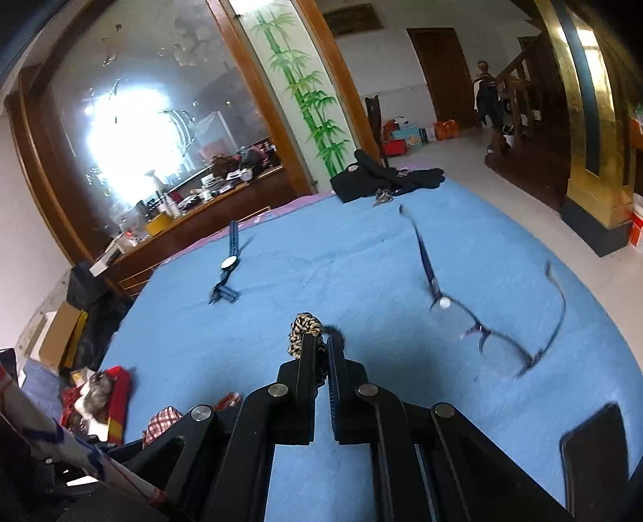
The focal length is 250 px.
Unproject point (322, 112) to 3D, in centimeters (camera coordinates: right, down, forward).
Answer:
(2.0, -58.9, 74.0)

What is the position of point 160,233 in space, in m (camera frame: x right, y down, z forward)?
(-0.601, -0.171, 0.800)

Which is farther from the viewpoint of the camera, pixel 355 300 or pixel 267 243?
pixel 267 243

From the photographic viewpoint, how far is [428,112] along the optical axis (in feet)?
10.348

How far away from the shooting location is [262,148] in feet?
2.571

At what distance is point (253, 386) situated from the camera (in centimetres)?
25.6

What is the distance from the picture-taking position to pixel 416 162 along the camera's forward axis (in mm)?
2702

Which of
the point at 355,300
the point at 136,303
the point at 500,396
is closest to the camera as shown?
the point at 500,396

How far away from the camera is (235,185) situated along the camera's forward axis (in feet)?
2.455

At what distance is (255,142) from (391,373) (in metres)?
0.899

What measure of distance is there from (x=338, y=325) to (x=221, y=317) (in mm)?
204

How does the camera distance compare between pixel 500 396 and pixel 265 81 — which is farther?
pixel 265 81

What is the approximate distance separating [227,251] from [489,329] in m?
0.553

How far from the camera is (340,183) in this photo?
1.794 ft

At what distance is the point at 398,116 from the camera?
3.230 m

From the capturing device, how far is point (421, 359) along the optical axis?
0.211m

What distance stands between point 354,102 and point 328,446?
0.805 m
